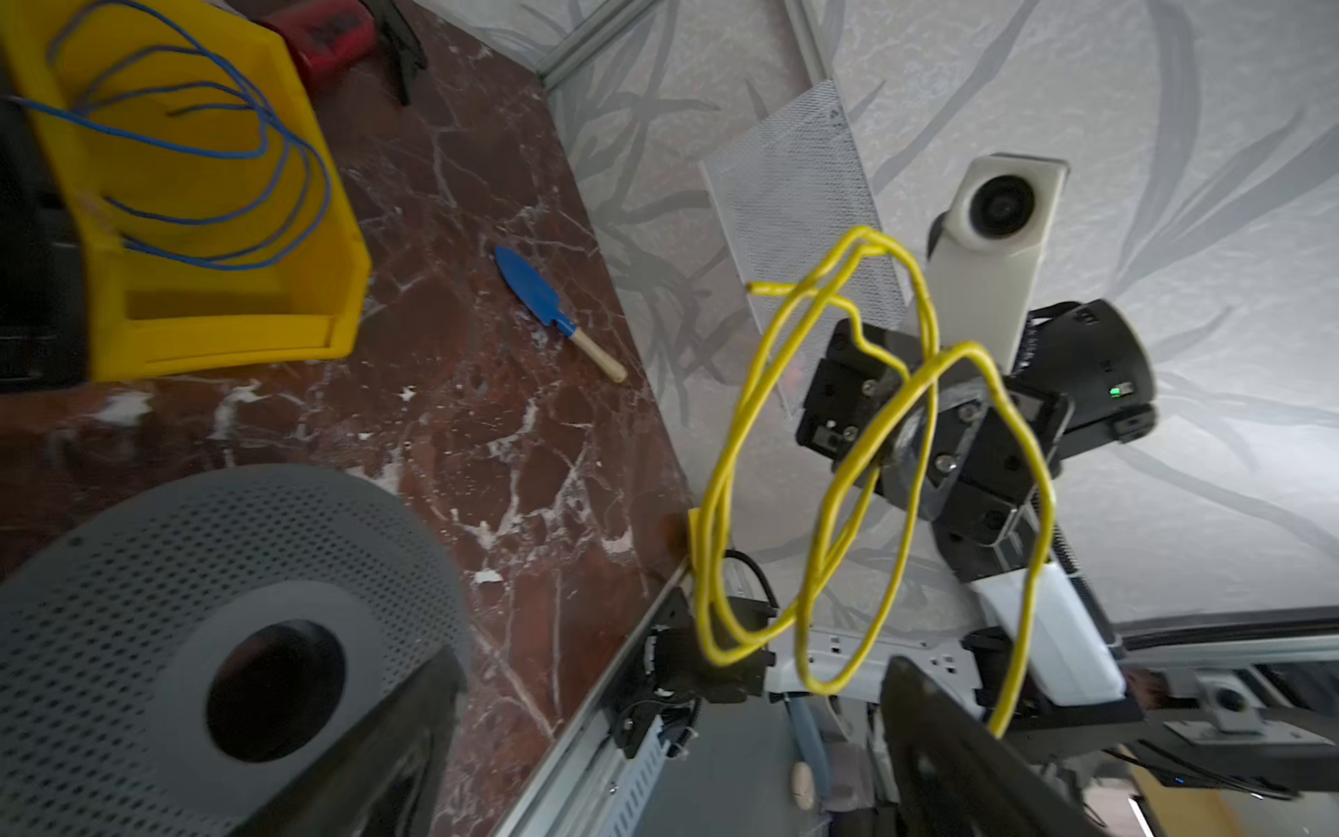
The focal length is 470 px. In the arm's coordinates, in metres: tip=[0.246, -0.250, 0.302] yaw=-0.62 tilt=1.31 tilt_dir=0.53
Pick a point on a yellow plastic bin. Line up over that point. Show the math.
Yellow plastic bin: at (141, 335)
Spot straight below the gripper: (204, 738)
Gap right in the picture ~ -0.088 m
Gap up in the picture ~ 0.150 m
Picture right, in the arm's axes = (cos(yaw), sin(yaw)) = (cos(-0.62), sin(-0.62)) = (0.814, -0.581)
Picture up, in the arm's axes = (-sin(yaw), cos(yaw)) = (0.581, 0.814)
Move = gap right * picture right + gap up * picture up = -0.088 * (0.814, -0.581) + 0.150 * (0.581, 0.814) = (0.016, 0.173) m
New position = tip + move = (0.246, -0.250) + (0.016, 0.173) = (0.262, -0.077) m
Distance to move = sqrt(0.016**2 + 0.173**2) = 0.174 m
Lined up to begin with (within 0.02 m)? 0.174 >= 0.02, so no
